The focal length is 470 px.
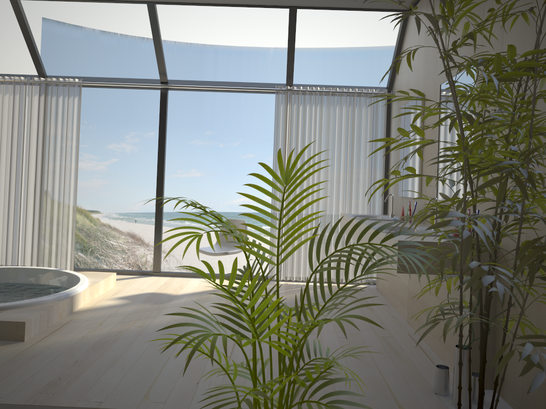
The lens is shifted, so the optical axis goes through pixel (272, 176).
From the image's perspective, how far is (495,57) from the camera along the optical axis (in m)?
1.17

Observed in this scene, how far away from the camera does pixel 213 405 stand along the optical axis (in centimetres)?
222

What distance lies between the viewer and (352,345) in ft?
10.2

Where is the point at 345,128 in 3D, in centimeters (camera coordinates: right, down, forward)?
(78, -51, 504)

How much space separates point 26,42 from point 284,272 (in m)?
3.61

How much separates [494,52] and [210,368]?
239cm

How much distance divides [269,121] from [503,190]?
14.5 m

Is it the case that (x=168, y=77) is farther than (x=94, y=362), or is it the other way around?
(x=168, y=77)

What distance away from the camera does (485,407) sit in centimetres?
231

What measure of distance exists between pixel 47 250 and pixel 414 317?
3.82 metres

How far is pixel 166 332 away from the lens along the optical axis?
10.7 feet

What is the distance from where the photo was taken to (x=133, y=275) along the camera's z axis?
5113 mm

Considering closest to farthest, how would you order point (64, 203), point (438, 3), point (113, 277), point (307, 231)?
point (307, 231) → point (438, 3) → point (113, 277) → point (64, 203)

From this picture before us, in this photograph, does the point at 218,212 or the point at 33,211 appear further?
the point at 218,212

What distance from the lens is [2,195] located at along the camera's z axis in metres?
5.09

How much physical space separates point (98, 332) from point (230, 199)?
12224 millimetres

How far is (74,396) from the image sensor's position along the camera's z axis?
2.25m

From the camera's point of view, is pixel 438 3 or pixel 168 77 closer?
pixel 438 3

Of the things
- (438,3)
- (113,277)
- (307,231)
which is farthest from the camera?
(113,277)

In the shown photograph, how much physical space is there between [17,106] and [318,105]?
3.25 metres

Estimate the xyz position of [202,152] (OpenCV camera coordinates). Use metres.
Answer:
(-2.28, -0.77, 15.36)

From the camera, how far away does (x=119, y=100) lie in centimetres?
1463

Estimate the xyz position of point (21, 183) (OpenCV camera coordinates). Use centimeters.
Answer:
(-272, 8, 510)
